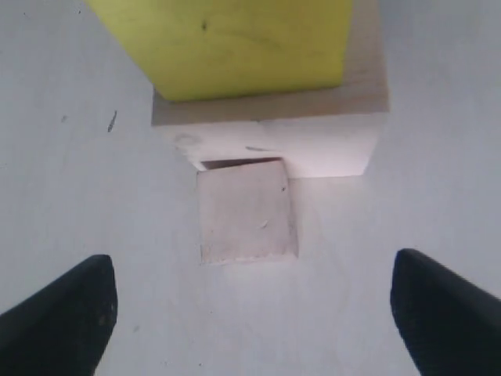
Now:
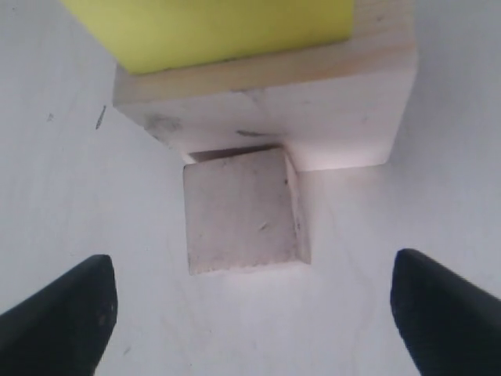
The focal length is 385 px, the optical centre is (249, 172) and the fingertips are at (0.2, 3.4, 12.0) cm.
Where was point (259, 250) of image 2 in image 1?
[261, 244]
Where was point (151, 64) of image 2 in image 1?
[185, 95]
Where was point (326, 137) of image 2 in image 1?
[317, 154]
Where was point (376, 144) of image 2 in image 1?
[355, 160]
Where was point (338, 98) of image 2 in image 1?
[329, 128]
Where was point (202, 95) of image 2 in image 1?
[224, 122]
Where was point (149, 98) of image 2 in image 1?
[182, 121]
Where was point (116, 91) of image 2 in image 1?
[154, 114]
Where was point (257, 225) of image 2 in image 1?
[259, 224]
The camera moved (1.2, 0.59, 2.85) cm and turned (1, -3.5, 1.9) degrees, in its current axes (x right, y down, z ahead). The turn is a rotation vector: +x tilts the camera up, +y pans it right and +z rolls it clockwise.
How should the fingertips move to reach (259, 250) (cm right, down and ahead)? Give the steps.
Match in image 1: (261, 244)
Lens distortion: small
Without the rotation = (261, 244) rotated by (-1, 3.5, -1.9) degrees = (287, 250)
Parallax in x = 287 − 259 = 28 px
Pixels from centre = 287 − 249 = 38 px
Depth = (focal length × move right − pixels from centre × move ahead) ÷ parallax = (385 × 1.2 − 38 × 2.85) ÷ 28 = (462 − 108.3) ÷ 28 = 353.7 ÷ 28 = 12.6 cm
Right of the camera = (x − centre x) × depth ÷ focal length = (259 − 249) × 12.6 ÷ 385 = 0.3 cm
Down from the camera = (y − centre y) × depth ÷ focal length = (250 − 172) × 12.6 ÷ 385 = 2.6 cm
From the fingertips = (right, down, depth) − fingertips = (0.3, 2.6, 12.6) − (0.2, 3.4, 12.0) = (0.1, -0.8, 0.6) cm
Is that point where the fingertips would close? maybe
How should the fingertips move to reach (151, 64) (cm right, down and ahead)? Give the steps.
Match in image 1: (185, 95)
Lens distortion: small
Without the rotation = (185, 95) rotated by (-1, 3.5, -1.9) degrees = (207, 104)
Parallax in x = 207 − 151 = 56 px
Pixels from centre = 207 − 249 = -42 px
Depth = (focal length × move right − pixels from centre × move ahead) ÷ parallax = (385 × 1.2 − (-42) × 2.85) ÷ 56 = (462 − (-119.7)) ÷ 56 = 581.7 ÷ 56 = 10.4 cm
Right of the camera = (x − centre x) × depth ÷ focal length = (151 − 249) × 10.4 ÷ 385 = -2.6 cm
Down from the camera = (y − centre y) × depth ÷ focal length = (64 − 172) × 10.4 ÷ 385 = -2.9 cm
From the fingertips = (right, down, depth) − fingertips = (-2.6, -2.9, 10.4) − (0.2, 3.4, 12.0) = (-2.8, -6.3, -1.6) cm
Is that point where the fingertips would close? no
